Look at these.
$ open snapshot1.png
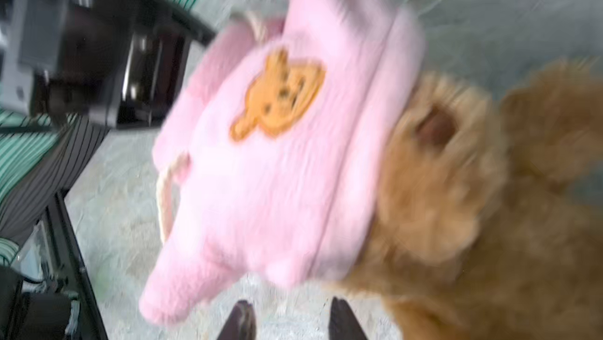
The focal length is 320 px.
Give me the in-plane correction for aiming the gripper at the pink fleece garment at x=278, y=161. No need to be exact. 2 mm left; 31 mm up
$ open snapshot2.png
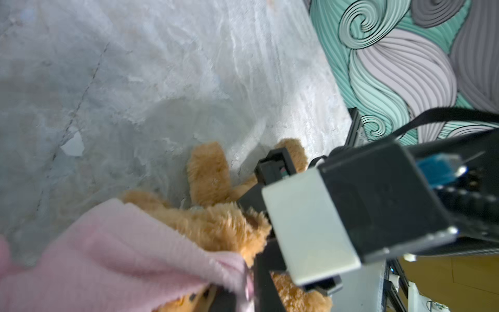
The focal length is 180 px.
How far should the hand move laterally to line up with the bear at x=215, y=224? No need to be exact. 16 mm left
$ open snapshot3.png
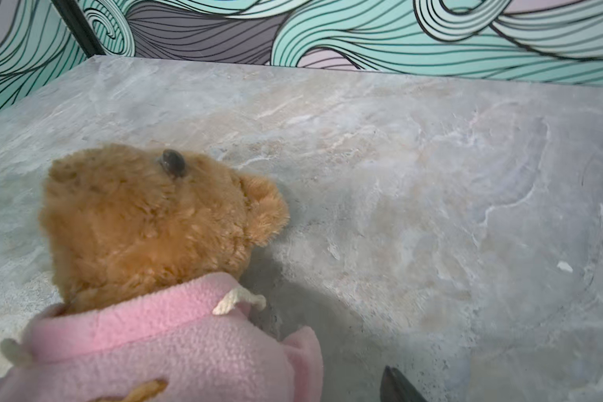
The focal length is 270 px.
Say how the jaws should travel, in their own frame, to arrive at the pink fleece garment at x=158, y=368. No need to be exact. 44 mm left; 10 mm up; 2 mm back
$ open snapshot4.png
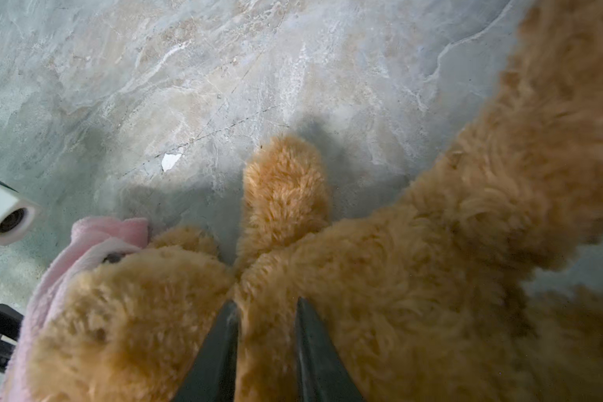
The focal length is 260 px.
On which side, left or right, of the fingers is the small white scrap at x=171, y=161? left
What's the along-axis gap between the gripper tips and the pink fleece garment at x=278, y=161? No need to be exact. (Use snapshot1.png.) 33 mm
